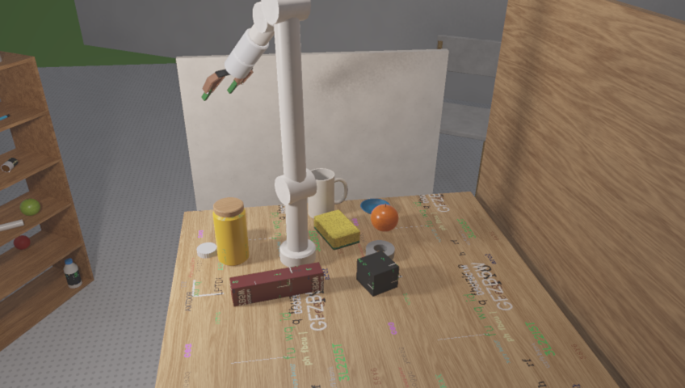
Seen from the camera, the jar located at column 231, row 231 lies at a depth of one hundred sixteen centimetres.
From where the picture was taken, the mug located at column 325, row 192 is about one hundred thirty-five centimetres away.
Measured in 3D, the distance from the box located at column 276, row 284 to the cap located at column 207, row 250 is twenty-three centimetres.
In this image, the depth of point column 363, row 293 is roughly one hundred thirteen centimetres.
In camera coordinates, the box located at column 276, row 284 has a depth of one hundred ten centimetres.
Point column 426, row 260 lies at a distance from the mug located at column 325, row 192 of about thirty centimetres.
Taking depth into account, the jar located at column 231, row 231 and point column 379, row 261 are thirty-two centimetres apart.
